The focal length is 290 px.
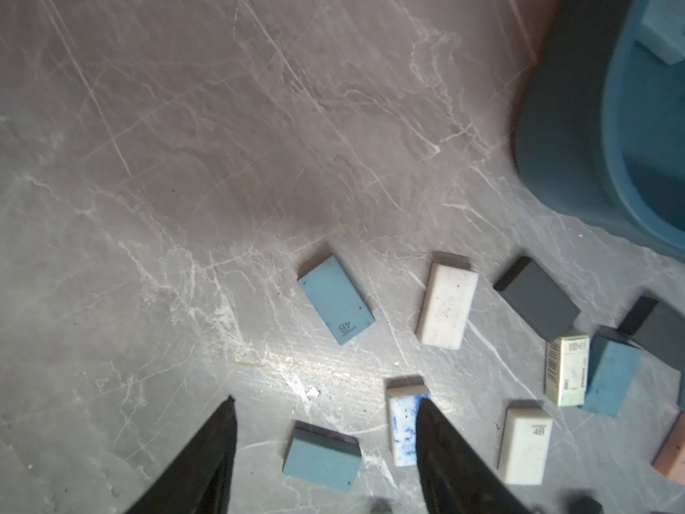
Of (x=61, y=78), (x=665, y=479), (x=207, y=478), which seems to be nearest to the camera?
(x=207, y=478)

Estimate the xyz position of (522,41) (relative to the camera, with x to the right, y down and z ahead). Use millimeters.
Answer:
(95, -107, 156)

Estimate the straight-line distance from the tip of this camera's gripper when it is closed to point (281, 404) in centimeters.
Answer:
9.7

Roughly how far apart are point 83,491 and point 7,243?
0.151 m

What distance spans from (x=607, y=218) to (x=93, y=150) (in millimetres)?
244

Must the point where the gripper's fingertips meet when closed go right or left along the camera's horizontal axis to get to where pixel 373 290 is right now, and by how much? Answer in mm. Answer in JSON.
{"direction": "right", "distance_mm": 22}

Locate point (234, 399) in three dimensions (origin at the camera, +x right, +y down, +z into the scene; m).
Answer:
(-0.067, 0.082, 0.176)

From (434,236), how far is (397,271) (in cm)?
2.9

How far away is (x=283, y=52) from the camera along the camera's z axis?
0.146 metres

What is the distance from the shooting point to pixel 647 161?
0.554 ft

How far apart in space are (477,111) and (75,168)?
21.9 cm

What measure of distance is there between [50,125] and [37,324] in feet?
0.344

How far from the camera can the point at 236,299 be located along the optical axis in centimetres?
16.5

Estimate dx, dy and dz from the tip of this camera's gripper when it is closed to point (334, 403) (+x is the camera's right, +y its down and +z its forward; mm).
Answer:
(-1, 37, 86)

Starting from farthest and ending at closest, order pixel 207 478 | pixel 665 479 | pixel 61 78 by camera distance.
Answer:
pixel 665 479
pixel 61 78
pixel 207 478

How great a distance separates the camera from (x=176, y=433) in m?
0.176

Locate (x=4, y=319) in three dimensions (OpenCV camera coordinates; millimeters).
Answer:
(-194, 34, 156)

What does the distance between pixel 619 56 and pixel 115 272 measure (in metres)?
0.236

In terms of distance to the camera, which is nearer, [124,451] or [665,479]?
[124,451]

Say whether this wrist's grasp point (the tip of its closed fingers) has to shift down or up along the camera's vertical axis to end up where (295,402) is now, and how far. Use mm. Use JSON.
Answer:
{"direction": "down", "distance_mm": 36}

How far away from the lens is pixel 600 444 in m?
0.203

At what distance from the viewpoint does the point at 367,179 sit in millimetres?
161

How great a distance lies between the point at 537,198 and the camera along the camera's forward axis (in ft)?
0.523

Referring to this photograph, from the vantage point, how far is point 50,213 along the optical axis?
149mm

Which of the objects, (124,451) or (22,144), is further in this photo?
(124,451)

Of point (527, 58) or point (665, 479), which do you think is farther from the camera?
point (665, 479)

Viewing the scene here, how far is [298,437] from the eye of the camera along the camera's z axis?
17.5 centimetres
